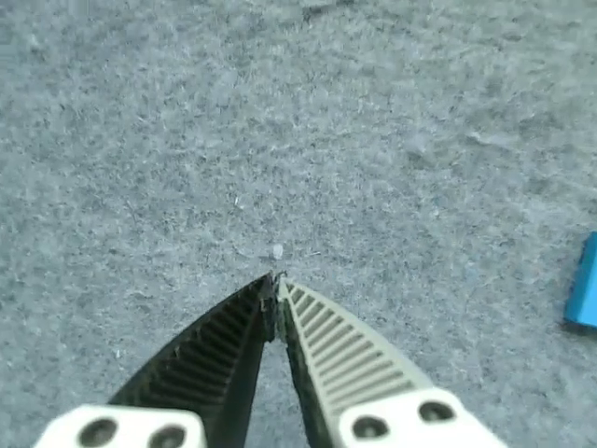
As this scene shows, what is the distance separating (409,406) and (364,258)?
95mm

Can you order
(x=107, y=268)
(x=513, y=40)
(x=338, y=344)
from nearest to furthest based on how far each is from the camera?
(x=338, y=344)
(x=513, y=40)
(x=107, y=268)

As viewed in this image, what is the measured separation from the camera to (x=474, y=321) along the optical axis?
165mm

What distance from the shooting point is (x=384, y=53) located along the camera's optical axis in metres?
0.16

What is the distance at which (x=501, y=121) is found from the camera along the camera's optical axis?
0.524ft

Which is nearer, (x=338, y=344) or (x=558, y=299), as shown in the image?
(x=338, y=344)

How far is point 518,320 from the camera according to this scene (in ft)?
0.54

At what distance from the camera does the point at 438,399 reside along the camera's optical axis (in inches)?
2.97

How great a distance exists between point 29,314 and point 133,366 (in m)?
0.05

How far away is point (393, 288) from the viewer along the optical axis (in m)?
0.17

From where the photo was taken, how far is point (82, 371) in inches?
7.16

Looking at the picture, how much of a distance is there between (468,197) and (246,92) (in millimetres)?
96

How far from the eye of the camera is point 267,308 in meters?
0.12

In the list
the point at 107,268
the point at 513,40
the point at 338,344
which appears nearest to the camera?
the point at 338,344

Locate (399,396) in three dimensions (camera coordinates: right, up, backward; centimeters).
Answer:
(1.9, -3.2, -7.8)

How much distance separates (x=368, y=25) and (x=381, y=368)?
13.0cm

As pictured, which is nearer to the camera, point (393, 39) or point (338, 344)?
point (338, 344)

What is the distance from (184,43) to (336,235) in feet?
0.32

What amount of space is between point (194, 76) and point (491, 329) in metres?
0.15

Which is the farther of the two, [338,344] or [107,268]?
[107,268]

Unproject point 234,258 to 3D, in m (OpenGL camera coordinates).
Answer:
(-0.026, -0.013, -0.172)

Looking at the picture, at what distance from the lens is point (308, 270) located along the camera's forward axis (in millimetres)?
170

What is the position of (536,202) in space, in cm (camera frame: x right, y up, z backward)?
(9.1, 0.9, -16.1)
